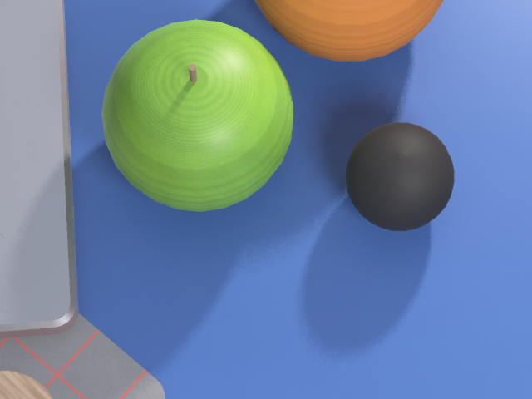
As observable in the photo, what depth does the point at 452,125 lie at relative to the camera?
794mm

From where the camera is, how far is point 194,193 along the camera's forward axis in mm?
742

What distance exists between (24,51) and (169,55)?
8.1 cm

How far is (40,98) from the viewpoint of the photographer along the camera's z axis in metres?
0.79

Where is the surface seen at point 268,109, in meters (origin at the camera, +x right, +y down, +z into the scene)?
(0.001, -0.032, 0.739)

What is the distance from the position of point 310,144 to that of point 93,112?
0.275 feet

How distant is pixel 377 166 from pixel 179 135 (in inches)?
2.87

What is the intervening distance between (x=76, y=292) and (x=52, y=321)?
0.02 metres

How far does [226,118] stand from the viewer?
730 millimetres

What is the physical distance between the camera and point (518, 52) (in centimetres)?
80.4

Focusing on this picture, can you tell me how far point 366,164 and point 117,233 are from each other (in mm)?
100

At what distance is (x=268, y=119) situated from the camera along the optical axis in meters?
0.74

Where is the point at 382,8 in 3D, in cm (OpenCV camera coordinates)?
(4.2, -6.8, 75.1)

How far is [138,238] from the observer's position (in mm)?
779

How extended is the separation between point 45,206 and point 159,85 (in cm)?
7.2

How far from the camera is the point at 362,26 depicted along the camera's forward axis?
0.75m

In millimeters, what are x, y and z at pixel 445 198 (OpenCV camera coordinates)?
(65, 0, 756)

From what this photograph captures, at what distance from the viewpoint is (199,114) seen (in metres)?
0.73
